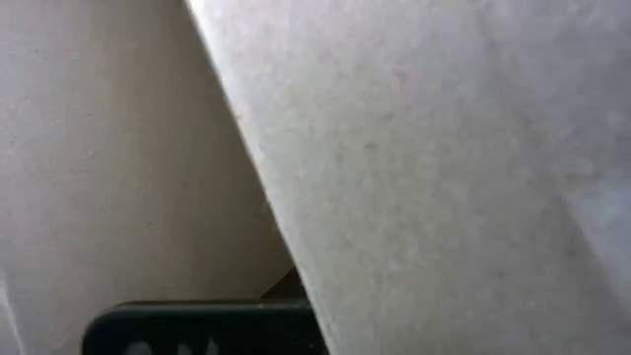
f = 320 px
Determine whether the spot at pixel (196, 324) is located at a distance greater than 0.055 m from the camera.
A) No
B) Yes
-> A
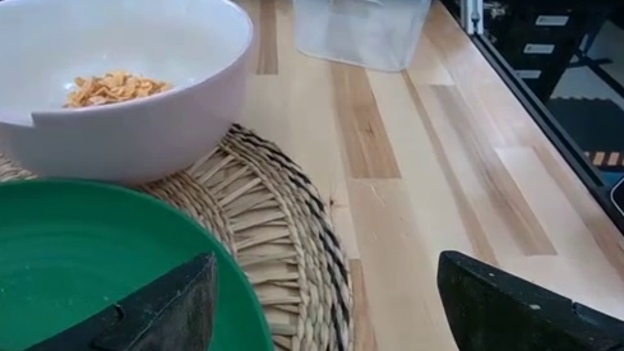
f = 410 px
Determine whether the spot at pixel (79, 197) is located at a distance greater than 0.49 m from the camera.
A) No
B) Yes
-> A
